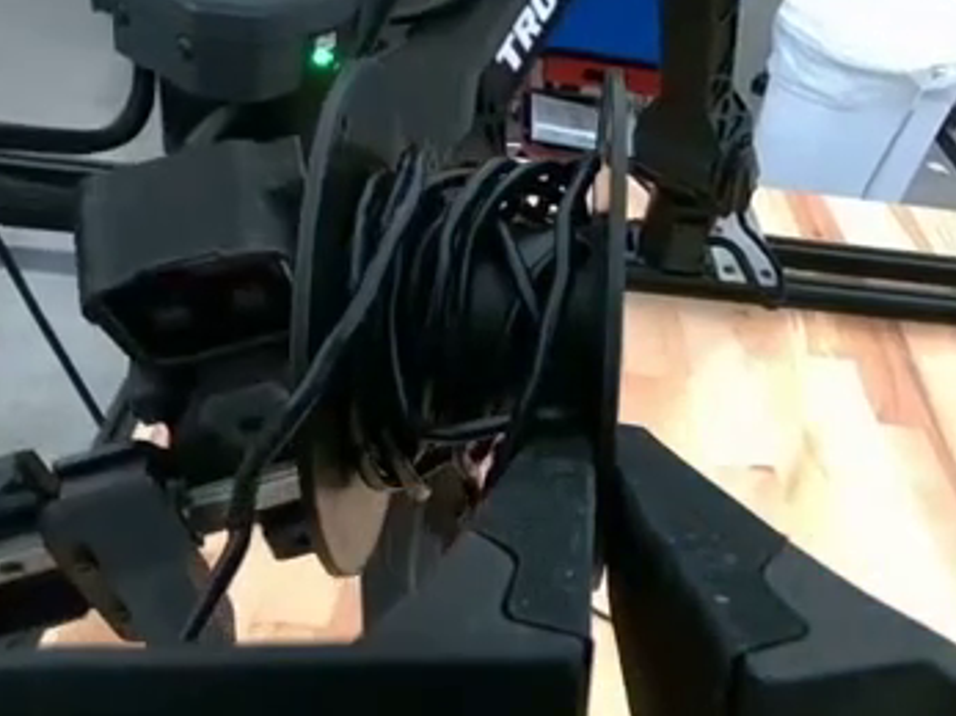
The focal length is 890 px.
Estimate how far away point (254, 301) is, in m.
0.211
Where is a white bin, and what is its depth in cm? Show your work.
Position in the image: (885, 48)
Edge pixels: (770, 73), (952, 105)
Span in the image = √((952 − 770)² + (105 − 73)²) = 185 px
Real span ≈ 37.0 cm
Depth = focal length × real span ÷ span in the image = 890 × 37.0 ÷ 185 = 178.0 cm
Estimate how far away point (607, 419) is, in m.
0.105
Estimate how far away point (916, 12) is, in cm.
178.7
